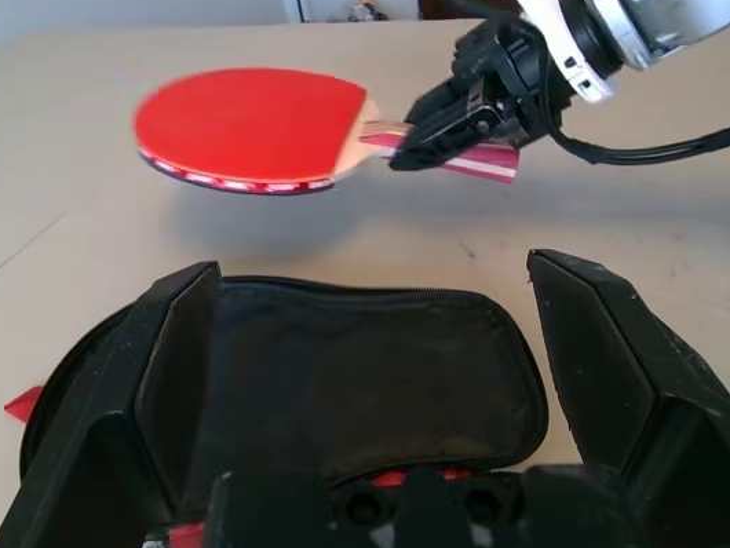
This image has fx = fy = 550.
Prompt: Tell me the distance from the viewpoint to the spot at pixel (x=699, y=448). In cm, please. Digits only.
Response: 7.8

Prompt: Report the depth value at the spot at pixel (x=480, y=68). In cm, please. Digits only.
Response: 31.8

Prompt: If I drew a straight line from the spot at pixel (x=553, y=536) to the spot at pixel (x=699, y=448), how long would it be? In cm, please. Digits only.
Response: 3.2

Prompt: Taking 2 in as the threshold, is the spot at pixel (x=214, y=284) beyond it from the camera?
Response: Yes.

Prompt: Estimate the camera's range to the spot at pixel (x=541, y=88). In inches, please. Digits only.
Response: 12.2

